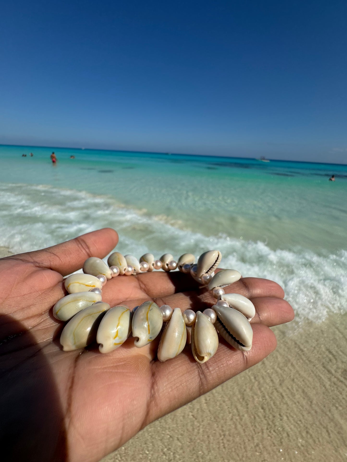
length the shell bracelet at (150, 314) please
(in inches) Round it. 3
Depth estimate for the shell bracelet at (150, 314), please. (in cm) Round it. 10
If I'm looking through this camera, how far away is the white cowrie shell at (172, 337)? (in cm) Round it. 10
